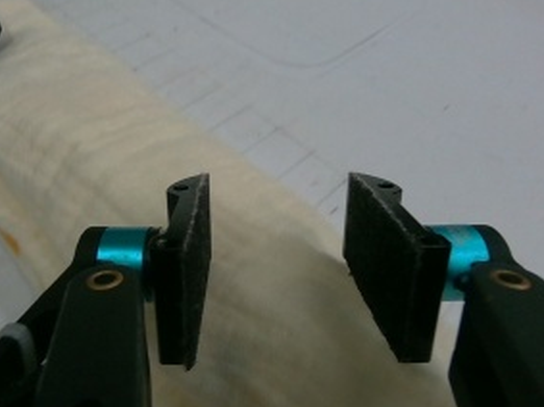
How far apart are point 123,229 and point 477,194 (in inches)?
5.95

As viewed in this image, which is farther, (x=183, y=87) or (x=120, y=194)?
(x=183, y=87)

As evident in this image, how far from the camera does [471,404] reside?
0.07 m

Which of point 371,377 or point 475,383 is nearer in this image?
point 475,383

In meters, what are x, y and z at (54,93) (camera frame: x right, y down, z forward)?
(-0.095, -0.048, 0.173)

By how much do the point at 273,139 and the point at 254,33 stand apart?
0.08 meters

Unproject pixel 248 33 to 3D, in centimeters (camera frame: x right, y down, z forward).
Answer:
(-1.3, -9.5, 23.1)

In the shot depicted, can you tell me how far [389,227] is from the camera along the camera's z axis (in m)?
0.08

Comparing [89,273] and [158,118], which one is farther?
[158,118]

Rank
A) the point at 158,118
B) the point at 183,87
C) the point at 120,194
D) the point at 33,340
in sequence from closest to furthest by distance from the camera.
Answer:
the point at 33,340, the point at 120,194, the point at 158,118, the point at 183,87

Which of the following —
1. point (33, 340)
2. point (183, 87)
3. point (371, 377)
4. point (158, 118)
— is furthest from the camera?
point (183, 87)

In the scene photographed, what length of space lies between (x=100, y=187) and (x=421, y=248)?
0.11 meters

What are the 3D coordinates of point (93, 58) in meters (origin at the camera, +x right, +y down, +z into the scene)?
(-0.088, -0.071, 0.196)

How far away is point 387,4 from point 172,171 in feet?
0.62

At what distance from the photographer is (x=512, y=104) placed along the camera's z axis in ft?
0.71

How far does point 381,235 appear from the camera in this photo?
0.09m

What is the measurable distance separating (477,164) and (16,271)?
189 millimetres

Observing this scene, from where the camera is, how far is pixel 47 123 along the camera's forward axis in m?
0.16

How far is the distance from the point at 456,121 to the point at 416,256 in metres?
0.15

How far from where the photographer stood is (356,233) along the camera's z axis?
0.10 meters

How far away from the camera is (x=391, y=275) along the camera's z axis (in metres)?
0.08

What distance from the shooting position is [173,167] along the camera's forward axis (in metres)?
0.15

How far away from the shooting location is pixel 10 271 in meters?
0.14
